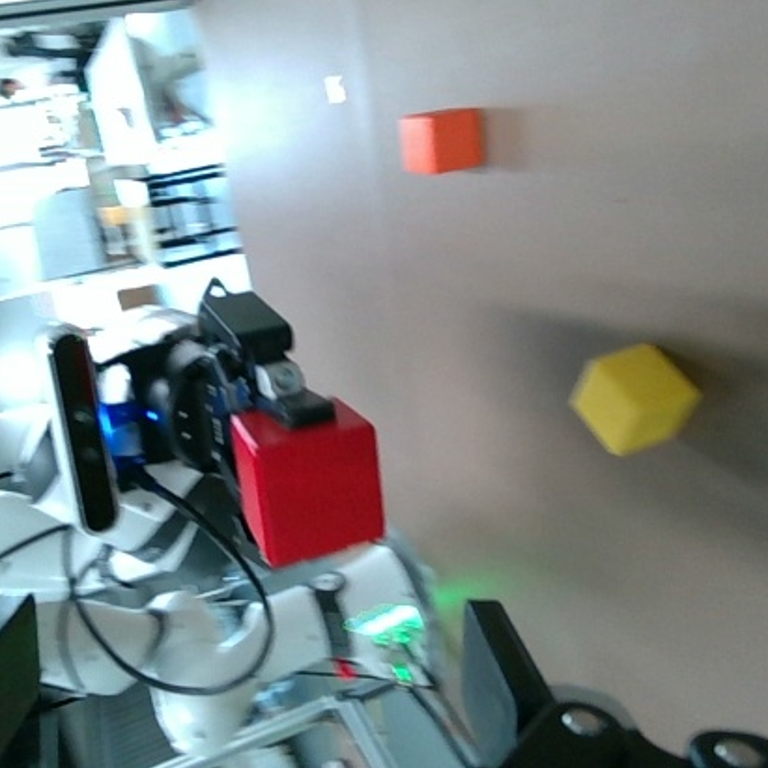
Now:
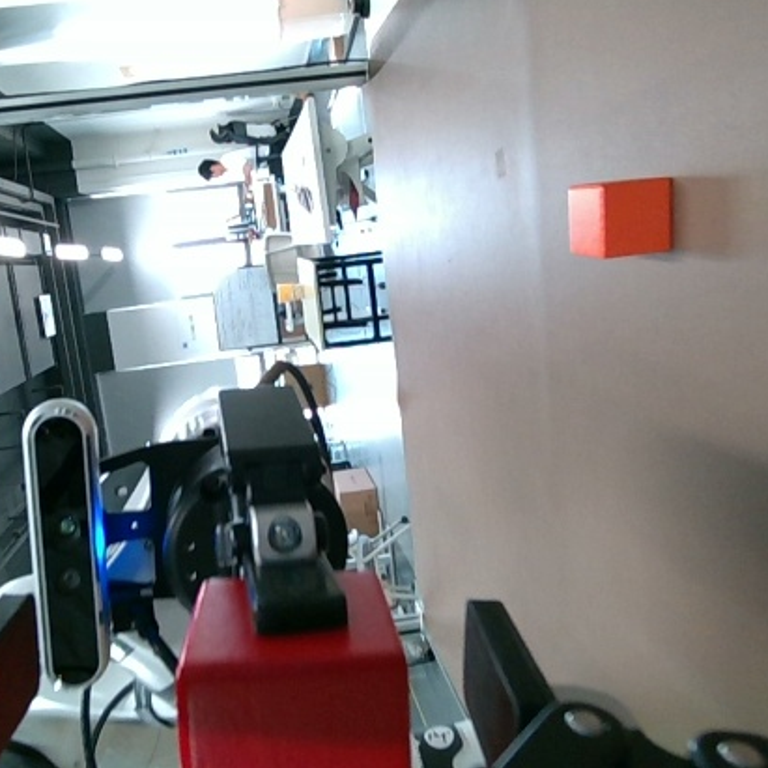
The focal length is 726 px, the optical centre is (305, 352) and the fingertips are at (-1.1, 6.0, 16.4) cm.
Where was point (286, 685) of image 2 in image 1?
[312, 451]
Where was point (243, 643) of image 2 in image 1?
[282, 435]
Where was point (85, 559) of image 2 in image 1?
[97, 439]
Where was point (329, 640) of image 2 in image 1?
[328, 427]
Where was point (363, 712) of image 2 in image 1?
[352, 460]
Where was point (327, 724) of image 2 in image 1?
[335, 468]
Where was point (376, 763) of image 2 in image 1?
[363, 486]
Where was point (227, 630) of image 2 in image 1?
[268, 431]
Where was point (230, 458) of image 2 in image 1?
[238, 340]
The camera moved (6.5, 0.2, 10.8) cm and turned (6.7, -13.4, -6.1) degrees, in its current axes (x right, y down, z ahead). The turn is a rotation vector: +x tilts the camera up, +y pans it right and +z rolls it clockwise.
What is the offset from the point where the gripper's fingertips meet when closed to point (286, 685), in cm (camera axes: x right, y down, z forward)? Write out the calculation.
In image 1: (312, 451)
Lens distortion: small
Corrected for the turn = (312, 451) rotated by (-6.7, 13.4, 6.1) degrees = (471, 553)
Shift in x = 471 - 286 = 185 px
Pixels from centre = 471 - 305 = 166 px
Depth = (focal length · move right - pixels from centre · move ahead) / shift = (726 · 6.5 - 166 · 10.8) / 185 = (4719 - 1792.8) / 185 = 2926.2 / 185 = 15.8 cm
Right of the camera = (x - centre x) · depth / focal length = (286 - 305) · 15.8 / 726 = -0.4 cm
Down from the camera = (y - centre y) · depth / focal length = (685 - 352) · 15.8 / 726 = 7.2 cm
Offset = (right, down, depth) - fingertips = (-0.4, 7.2, 15.8) - (-1.1, 6.0, 16.4) = (0.7, 1.2, -0.6) cm
Between the fingers? maybe
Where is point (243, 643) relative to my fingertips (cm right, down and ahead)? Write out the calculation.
In image 1: (282, 435)
Lens distortion: small
Corrected for the turn = (282, 435) rotated by (-6.7, 13.4, 6.1) degrees = (441, 531)
Shift in x = 441 - 243 = 198 px
Pixels from centre = 441 - 305 = 136 px
Depth = (focal length · move right - pixels from centre · move ahead) / shift = (726 · 6.5 - 136 · 10.8) / 198 = (4719 - 1468.8) / 198 = 3250.2 / 198 = 16.4 cm
Right of the camera = (x - centre x) · depth / focal length = (243 - 305) · 16.4 / 726 = -1.4 cm
Down from the camera = (y - centre y) · depth / focal length = (643 - 352) · 16.4 / 726 = 6.6 cm
Offset = (right, down, depth) - fingertips = (-1.4, 6.6, 16.4) - (-1.1, 6.0, 16.4) = (-0.3, 0.6, 0.0) cm
Between the fingers? yes
